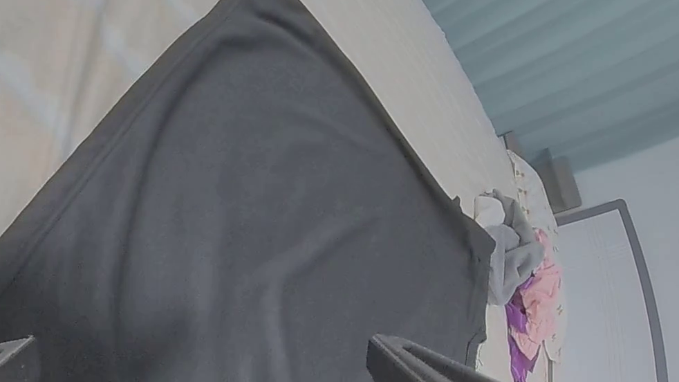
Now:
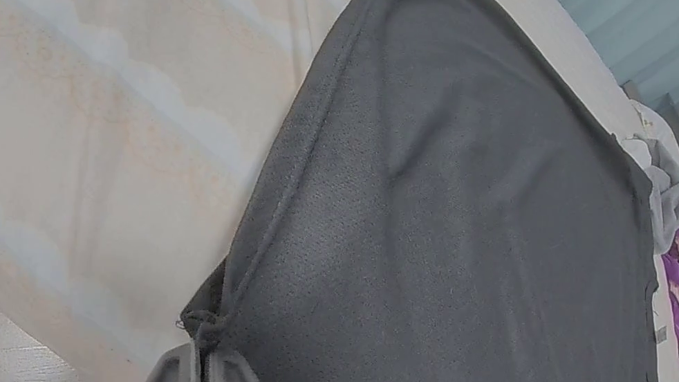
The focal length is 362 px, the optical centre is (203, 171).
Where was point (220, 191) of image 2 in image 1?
out of view
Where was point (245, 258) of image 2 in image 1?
out of view
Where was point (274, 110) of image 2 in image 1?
[11, 195]
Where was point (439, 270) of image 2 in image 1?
[161, 350]
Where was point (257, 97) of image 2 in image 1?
out of view
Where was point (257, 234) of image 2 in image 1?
out of view
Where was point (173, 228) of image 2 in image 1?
out of view
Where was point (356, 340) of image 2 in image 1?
out of view
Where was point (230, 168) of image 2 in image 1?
out of view
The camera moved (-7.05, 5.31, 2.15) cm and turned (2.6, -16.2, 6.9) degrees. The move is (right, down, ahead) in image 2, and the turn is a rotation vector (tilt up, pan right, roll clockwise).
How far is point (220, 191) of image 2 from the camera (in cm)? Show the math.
Same point in image 1: out of view, so can't triangulate
Estimated depth ≈ 13.1 cm
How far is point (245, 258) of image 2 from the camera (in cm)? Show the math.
Same point in image 1: out of view, so can't triangulate
Estimated depth ≈ 12.1 cm
